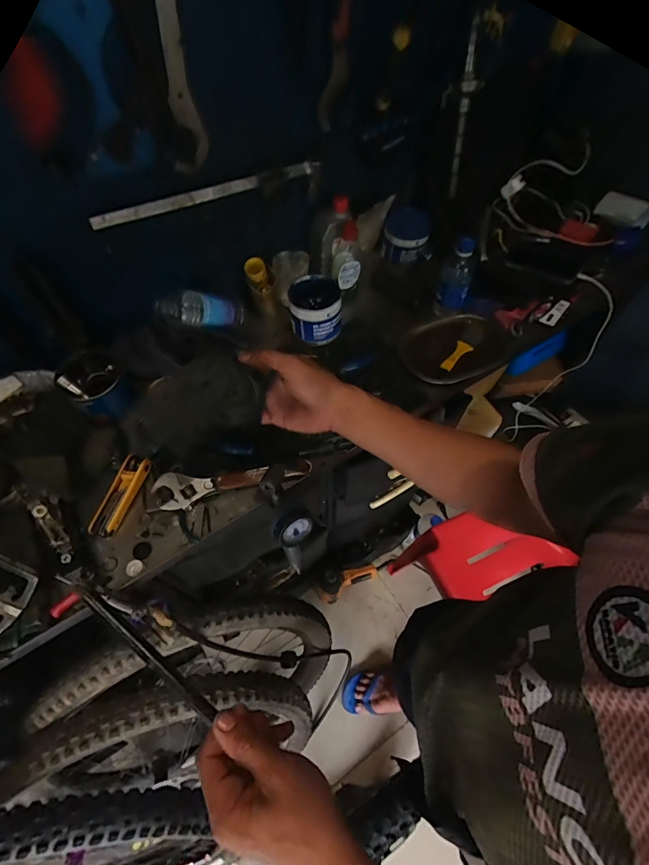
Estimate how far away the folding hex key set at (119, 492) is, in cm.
63.9
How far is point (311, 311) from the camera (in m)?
0.767
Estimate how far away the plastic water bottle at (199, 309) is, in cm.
75.4
